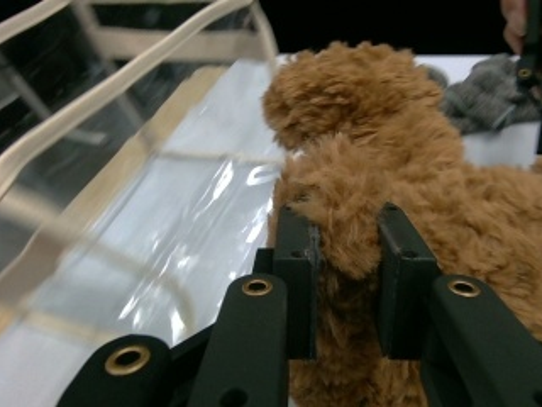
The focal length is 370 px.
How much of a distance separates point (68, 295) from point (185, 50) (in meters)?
0.272

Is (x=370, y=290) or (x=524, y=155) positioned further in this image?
(x=524, y=155)

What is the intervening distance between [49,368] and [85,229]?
158 mm

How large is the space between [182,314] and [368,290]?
0.284 meters

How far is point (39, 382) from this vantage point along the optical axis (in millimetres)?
332

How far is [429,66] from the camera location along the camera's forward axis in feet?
1.622

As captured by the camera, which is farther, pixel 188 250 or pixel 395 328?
pixel 188 250

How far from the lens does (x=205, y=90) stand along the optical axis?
1.946ft

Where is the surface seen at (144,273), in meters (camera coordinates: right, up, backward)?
(-0.126, -0.071, -0.382)

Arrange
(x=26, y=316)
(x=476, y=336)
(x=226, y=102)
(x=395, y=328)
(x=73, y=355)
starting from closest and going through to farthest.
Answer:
1. (x=476, y=336)
2. (x=395, y=328)
3. (x=73, y=355)
4. (x=26, y=316)
5. (x=226, y=102)

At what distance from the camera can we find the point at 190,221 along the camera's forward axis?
415 mm

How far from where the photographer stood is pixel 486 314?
0.060 meters

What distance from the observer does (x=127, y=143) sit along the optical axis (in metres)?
0.481

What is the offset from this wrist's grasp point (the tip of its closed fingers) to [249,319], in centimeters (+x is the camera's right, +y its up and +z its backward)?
(-2.4, -1.2, 5.0)

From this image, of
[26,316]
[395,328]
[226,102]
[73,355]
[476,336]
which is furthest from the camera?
[226,102]

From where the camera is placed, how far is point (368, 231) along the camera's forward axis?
9.1 centimetres

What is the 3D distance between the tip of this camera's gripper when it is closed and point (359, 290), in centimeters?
2.7

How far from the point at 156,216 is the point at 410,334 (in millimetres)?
389

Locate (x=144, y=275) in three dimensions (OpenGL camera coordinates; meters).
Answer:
(-0.125, -0.072, -0.381)

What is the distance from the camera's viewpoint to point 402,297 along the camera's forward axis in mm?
76

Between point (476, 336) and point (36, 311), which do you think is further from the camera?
point (36, 311)

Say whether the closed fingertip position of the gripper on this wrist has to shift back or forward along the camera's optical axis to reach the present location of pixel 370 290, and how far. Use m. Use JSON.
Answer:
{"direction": "back", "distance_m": 0.023}

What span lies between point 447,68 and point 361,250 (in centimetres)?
49.6

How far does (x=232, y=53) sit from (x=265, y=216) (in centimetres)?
16.3

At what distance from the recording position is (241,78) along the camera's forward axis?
59.6 cm

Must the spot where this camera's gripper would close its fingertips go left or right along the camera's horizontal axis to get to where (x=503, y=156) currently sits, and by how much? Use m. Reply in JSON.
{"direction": "right", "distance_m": 0.228}

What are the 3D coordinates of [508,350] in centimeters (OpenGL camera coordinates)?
(3.6, -2.2, -5.2)
